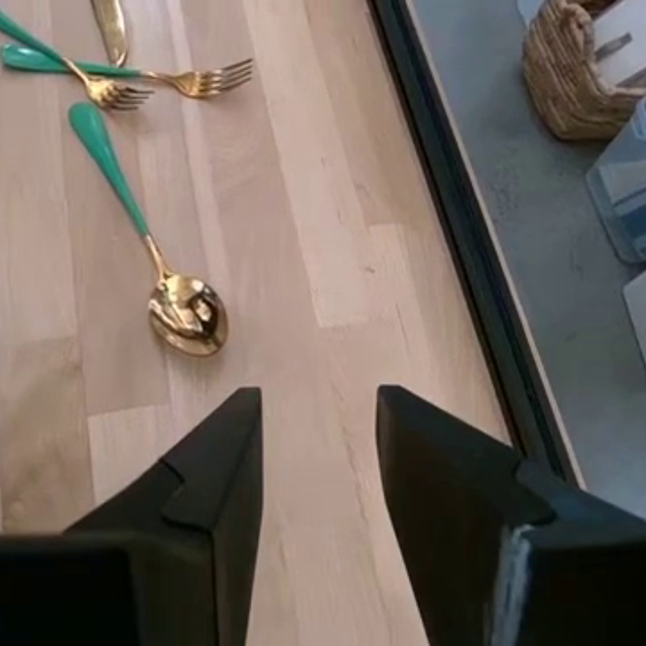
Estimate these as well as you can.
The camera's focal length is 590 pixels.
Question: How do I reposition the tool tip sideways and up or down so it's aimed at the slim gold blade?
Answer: Left 117 mm, then up 102 mm.

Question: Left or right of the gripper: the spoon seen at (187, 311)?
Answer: Left.

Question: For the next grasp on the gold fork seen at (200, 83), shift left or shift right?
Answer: Left.

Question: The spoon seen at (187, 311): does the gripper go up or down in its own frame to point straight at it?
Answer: Down.

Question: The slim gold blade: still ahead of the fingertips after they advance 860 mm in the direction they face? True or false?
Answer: False.

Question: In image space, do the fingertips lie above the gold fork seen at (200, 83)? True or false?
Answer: False.

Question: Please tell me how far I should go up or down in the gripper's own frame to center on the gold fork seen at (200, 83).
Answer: Up 67 mm.

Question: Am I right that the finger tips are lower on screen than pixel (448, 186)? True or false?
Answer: True.

